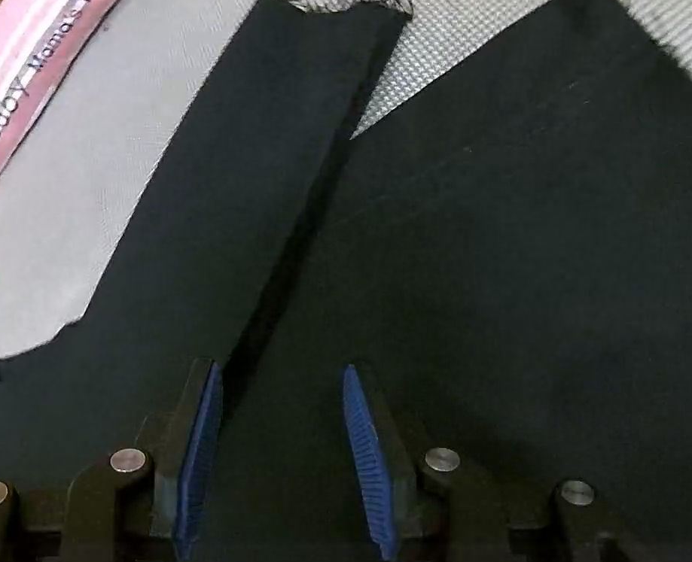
Q: What depth does the camera see pixel (175, 470) at in inches?
A: The range from the camera to pixel (175, 470) is 3in.
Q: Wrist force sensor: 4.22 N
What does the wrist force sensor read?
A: The wrist force sensor reads 4.22 N.
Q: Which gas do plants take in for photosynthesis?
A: Plants take in carbon dioxide for photosynthesis.
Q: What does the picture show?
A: A gripper with two blue-padded fingers is over a dark piece of clothing, likely pants, laid on a light grey surface, with a pink printed item in the top left corner.
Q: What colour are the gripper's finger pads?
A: The finger pads are blue.
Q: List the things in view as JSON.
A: ["gripper fingers", "dark garment", "light grey surface", "pink item with printed text"]
Q: Is the flat black pants at (545, 232) more remote from the camera than the narrow leg at (282, 118)? Return a boolean.
A: False
Q: I need the actual distance from the flat black pants at (545, 232) to the narrow leg at (282, 118), not the on-screen one. Give it in inches.
A: The segment joining the flat black pants at (545, 232) and the narrow leg at (282, 118) has a length of 4in.
